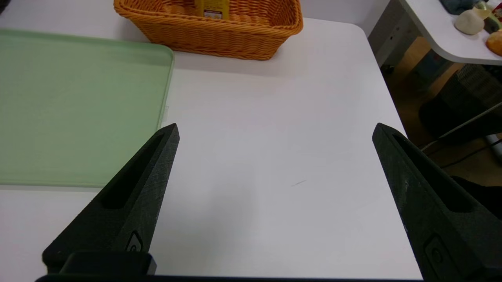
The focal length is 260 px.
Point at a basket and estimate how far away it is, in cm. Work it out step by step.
Location: (246, 36)
Endpoints: (140, 29), (301, 29)
Size in pixels = 301 - 140 = 161 px
Physical size ~ 25.2 cm
Depth = focal length * physical size / size in pixels = 260 * 25.2 / 161 = 40.7 cm
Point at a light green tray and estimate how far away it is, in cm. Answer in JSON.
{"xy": [84, 85], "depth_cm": 38.5}
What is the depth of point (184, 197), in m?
0.318
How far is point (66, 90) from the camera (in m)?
0.375
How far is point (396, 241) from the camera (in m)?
0.327
